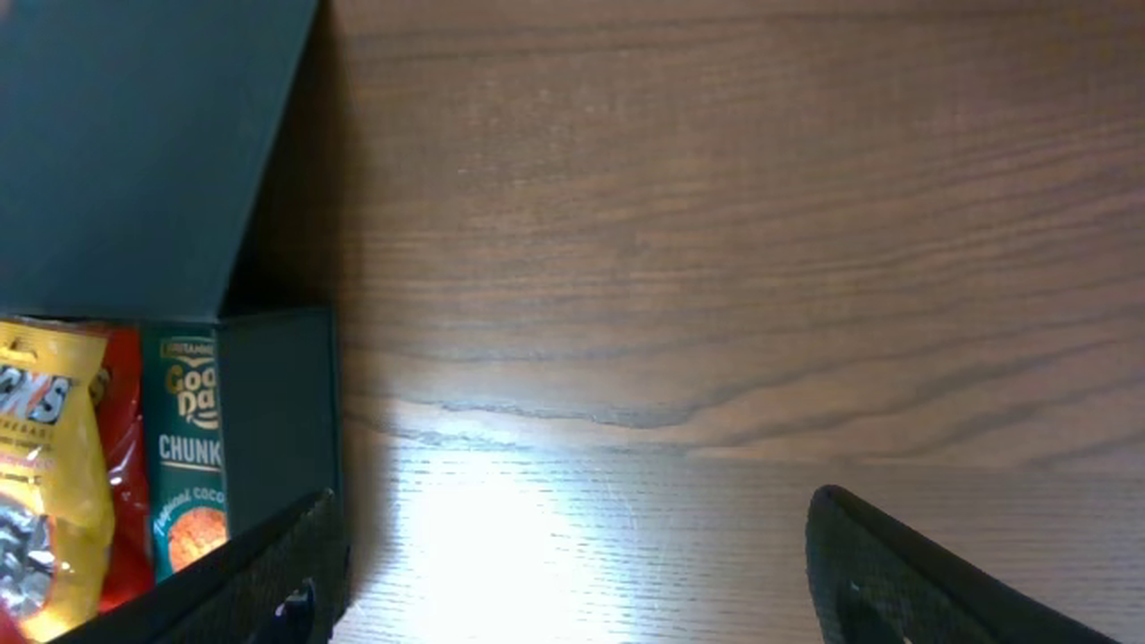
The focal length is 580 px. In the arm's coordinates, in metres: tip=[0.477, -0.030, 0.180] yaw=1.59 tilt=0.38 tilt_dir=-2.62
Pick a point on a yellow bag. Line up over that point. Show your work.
Yellow bag: at (58, 519)
Spot straight below the gripper: (644, 356)
Gap right in the picture ~ -0.267 m
Gap up in the picture ~ -0.077 m
Picture right, in the arm's axes = (cos(yaw), sin(yaw)) = (cos(1.59), sin(1.59)) = (-0.019, 1.000)
Picture up, in the arm's axes = (-sin(yaw), cos(yaw)) = (-1.000, -0.019)
Move = gap right * picture right + gap up * picture up = -0.267 * (-0.019, 1.000) + (-0.077) * (-1.000, -0.019) = (0.082, -0.266) m
Target = tip + move = (0.477, -0.030) + (0.082, -0.266) = (0.559, -0.296) m
Length of the move = sqrt(0.082**2 + (-0.266)**2) = 0.278 m
Lined up before moving (within 0.02 m)? 0.278 >= 0.02, so no
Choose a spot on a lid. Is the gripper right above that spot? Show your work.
Lid: at (145, 81)
Spot straight below the gripper: (644, 356)
Gap right in the picture ~ -0.241 m
Gap up in the picture ~ 0.133 m
Picture right, in the arm's axes = (cos(yaw), sin(yaw)) = (cos(1.59), sin(1.59)) = (-0.019, 1.000)
Picture up, in the arm's axes = (-sin(yaw), cos(yaw)) = (-1.000, -0.019)
Move = gap right * picture right + gap up * picture up = -0.241 * (-0.019, 1.000) + 0.133 * (-1.000, -0.019) = (-0.128, -0.244) m
Target = tip + move = (0.477, -0.030) + (-0.128, -0.244) = (0.349, -0.274) m
Length of the move = sqrt((-0.128)**2 + (-0.244)**2) = 0.276 m
Lined up (within 0.02 m)? 0.276 >= 0.02, so no
